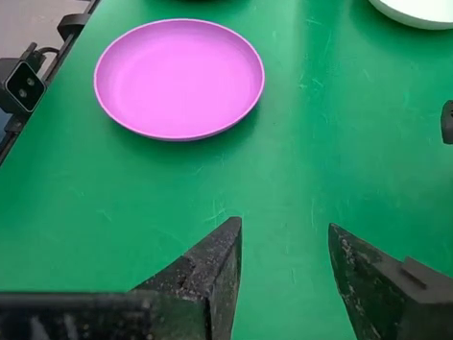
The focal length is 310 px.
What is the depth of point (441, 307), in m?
0.050
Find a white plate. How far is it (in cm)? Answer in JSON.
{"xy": [432, 14], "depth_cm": 47.6}
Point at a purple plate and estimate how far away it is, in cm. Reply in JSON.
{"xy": [179, 72], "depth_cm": 38.0}
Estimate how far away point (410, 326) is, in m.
0.059
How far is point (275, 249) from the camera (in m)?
0.285
